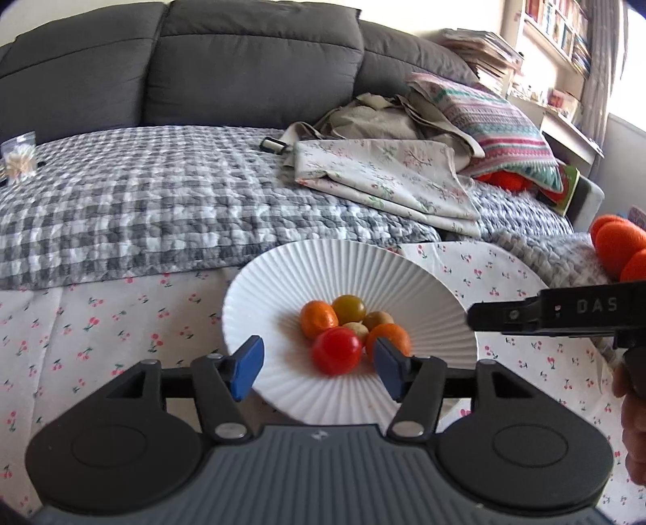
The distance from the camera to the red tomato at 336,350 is 21.3 centimetres.
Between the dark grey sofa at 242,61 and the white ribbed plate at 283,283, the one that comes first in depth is the white ribbed plate.
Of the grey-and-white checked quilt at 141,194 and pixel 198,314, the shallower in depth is pixel 198,314.
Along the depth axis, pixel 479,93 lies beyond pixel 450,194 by 13.6 centimetres.
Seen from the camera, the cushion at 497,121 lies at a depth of 54.5 centimetres.
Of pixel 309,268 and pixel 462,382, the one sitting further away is pixel 309,268.
